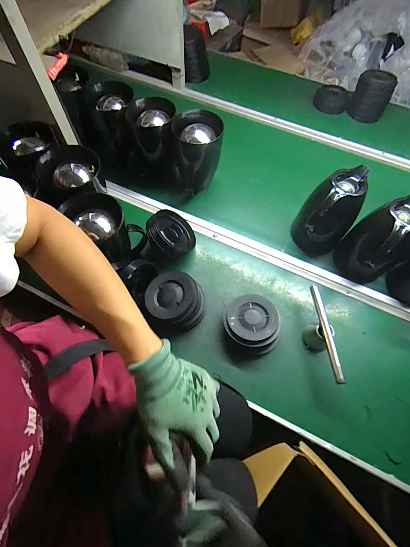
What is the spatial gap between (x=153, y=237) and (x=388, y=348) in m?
0.594

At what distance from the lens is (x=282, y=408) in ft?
1.843

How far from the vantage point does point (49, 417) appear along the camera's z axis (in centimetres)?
39.7

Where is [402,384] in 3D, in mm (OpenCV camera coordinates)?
(418, 233, 577)

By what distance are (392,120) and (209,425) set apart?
1162 millimetres

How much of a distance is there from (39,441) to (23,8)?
878mm

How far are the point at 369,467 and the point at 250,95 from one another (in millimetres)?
1190

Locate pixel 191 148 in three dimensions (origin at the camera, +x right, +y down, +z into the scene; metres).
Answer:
(-0.037, -0.325, 0.688)

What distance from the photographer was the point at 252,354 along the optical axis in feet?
1.933

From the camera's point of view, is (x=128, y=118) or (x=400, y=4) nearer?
(x=128, y=118)

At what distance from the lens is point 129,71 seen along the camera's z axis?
3.437 feet

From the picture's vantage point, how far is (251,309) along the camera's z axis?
1.960 feet

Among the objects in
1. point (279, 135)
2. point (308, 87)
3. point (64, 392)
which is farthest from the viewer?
point (308, 87)

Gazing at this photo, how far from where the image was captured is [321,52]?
1.464 meters

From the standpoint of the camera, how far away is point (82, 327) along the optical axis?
57.0 centimetres

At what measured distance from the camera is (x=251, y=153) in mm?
865

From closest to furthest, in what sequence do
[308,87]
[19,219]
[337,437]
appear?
[19,219]
[337,437]
[308,87]

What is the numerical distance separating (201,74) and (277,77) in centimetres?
30.2

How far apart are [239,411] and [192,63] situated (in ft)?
3.939

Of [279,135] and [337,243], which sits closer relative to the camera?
[337,243]

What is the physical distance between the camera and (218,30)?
129.3 cm

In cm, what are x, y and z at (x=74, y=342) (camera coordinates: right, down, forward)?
(-23.6, 12.4, 48.8)

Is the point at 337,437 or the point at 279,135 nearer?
the point at 337,437
